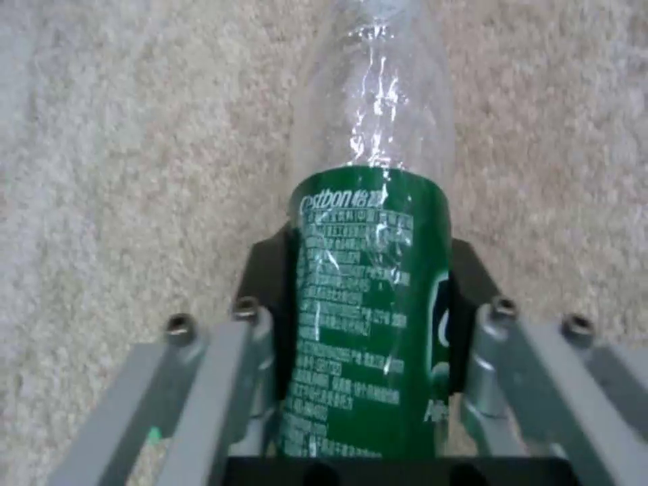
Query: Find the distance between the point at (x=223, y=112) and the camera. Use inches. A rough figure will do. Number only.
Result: 6
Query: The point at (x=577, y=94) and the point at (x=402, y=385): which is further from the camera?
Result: point at (x=577, y=94)
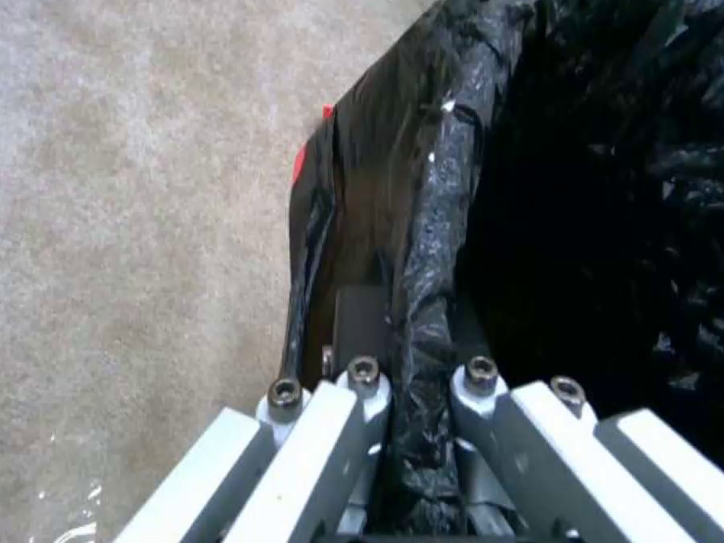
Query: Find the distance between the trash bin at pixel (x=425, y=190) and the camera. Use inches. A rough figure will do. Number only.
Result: 4
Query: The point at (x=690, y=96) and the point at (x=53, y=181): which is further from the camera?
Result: point at (x=53, y=181)
